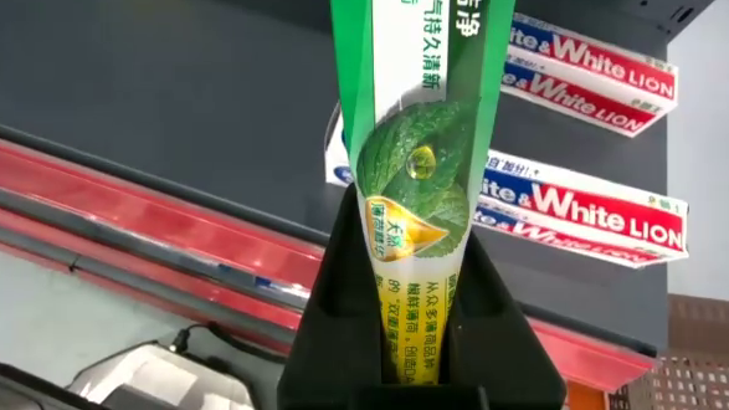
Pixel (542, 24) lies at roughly 26.9cm from the camera.
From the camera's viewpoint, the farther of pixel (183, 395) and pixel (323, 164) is pixel (183, 395).
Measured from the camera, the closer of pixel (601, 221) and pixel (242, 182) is pixel (601, 221).
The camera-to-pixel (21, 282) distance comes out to 105.2cm.
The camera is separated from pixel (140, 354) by 99.0cm.
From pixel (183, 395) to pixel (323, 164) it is 88.2cm.
